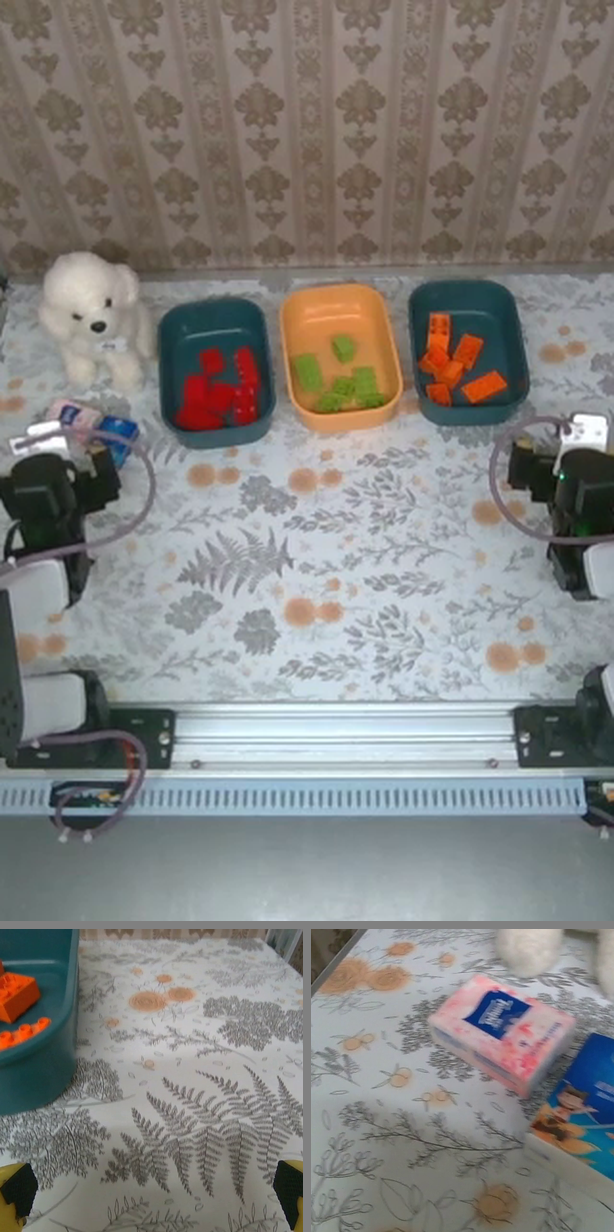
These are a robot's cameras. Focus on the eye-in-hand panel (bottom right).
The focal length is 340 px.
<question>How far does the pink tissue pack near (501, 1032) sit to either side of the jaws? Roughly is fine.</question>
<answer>Right: 0.02 meters</answer>
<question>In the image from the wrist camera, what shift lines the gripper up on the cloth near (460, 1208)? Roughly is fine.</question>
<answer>Left: 0.00 meters, down: 0.07 meters</answer>
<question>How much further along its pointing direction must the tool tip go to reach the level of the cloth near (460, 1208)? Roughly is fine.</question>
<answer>0.04 meters</answer>
